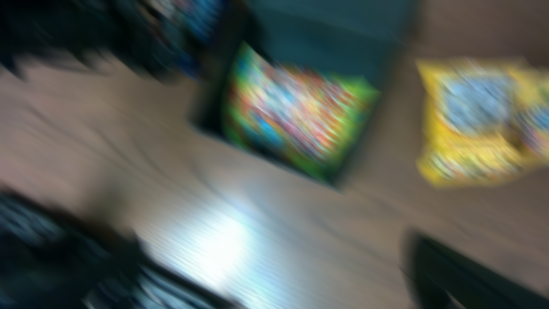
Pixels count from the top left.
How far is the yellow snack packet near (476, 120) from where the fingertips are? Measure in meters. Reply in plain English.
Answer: The yellow snack packet near (476, 120) is 0.331 m away.
